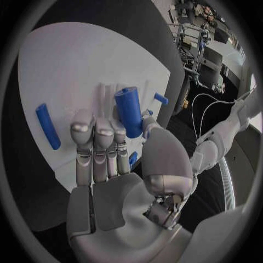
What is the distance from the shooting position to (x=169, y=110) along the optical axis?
18.64 inches

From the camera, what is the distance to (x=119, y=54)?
0.289 ft

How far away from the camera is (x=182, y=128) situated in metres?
1.944

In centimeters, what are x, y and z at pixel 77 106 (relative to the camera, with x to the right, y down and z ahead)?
(-7.1, -2.7, 8.3)

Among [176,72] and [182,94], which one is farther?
[182,94]

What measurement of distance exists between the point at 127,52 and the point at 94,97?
7.9cm

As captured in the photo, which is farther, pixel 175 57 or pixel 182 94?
pixel 182 94

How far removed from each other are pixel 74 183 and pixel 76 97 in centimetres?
16.8

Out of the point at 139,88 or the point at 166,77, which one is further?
the point at 166,77

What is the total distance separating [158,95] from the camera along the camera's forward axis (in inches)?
7.55

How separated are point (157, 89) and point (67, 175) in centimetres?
30.4

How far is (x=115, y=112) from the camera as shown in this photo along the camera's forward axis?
13.6cm

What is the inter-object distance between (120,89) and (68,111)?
88 millimetres

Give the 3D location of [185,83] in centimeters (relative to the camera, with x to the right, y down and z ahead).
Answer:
(103.4, -70.2, 101.2)

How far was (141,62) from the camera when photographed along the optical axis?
121 mm

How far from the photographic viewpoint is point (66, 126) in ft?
0.272

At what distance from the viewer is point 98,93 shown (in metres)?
0.098

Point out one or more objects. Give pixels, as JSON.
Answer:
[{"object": "blue cylinder", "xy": [129, 112]}, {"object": "slim blue rod", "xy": [48, 126]}]
